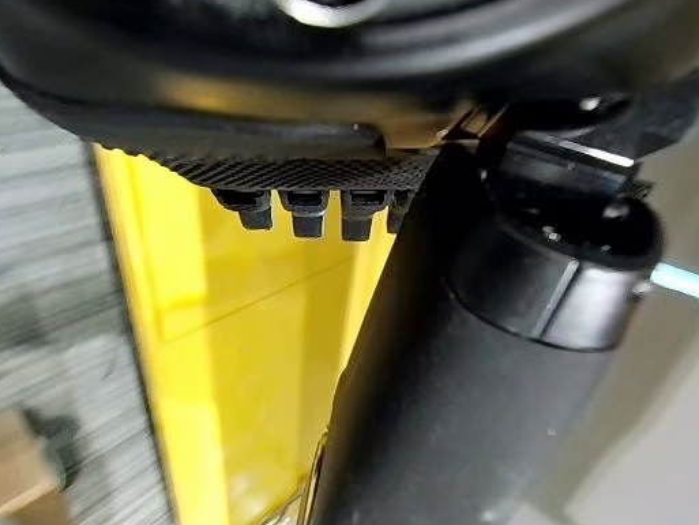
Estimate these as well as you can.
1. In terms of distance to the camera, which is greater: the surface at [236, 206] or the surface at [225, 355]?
surface at [225, 355]
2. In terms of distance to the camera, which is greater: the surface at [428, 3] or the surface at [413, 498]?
surface at [413, 498]
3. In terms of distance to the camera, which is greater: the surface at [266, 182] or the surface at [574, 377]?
surface at [266, 182]
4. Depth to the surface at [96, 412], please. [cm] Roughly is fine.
86
